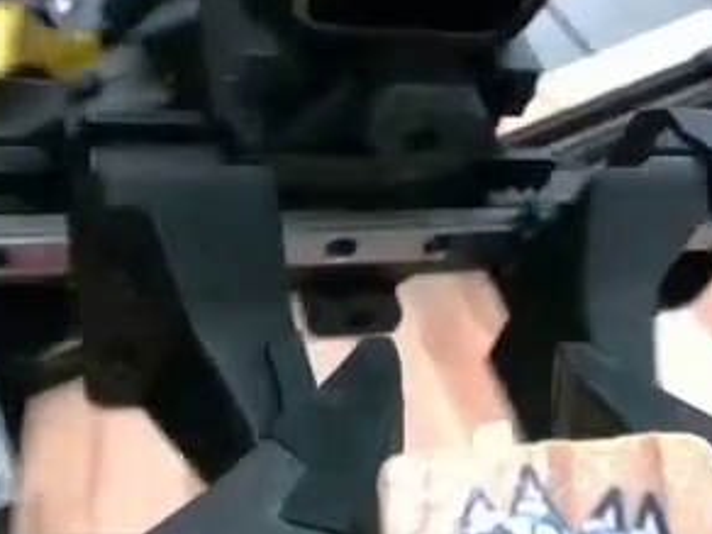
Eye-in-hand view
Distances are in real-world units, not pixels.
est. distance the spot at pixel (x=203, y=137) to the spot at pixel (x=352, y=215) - 3.3 centimetres
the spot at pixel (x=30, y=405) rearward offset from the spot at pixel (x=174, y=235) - 56.4 centimetres
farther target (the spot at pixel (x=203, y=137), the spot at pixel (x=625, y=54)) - the spot at pixel (x=625, y=54)
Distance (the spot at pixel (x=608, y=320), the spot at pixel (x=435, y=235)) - 4.0 centimetres
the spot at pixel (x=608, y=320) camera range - 13.9 centimetres
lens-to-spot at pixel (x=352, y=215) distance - 15.8 centimetres
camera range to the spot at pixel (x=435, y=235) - 16.2 centimetres
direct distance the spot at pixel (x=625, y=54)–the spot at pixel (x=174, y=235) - 82.5 centimetres
